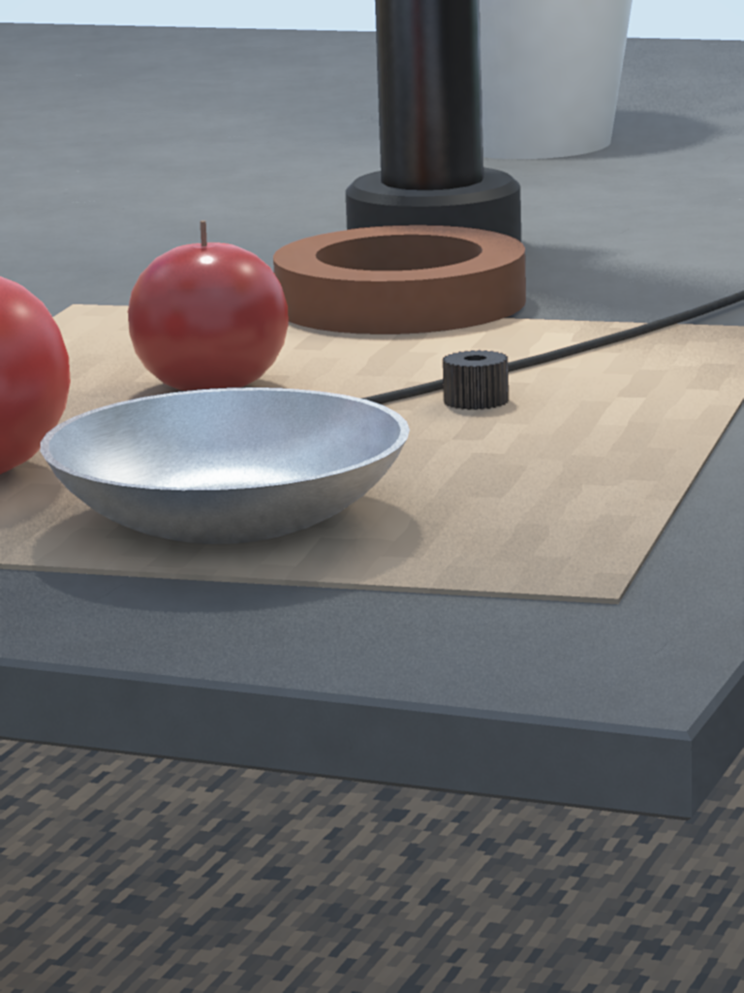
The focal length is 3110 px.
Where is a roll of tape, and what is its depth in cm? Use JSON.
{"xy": [401, 298], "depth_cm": 135.9}
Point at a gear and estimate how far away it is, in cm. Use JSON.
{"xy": [476, 379], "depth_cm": 123.6}
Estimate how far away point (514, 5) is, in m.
1.710
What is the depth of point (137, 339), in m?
1.261
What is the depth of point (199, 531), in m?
1.062
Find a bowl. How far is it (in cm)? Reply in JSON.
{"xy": [226, 456], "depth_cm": 115.3}
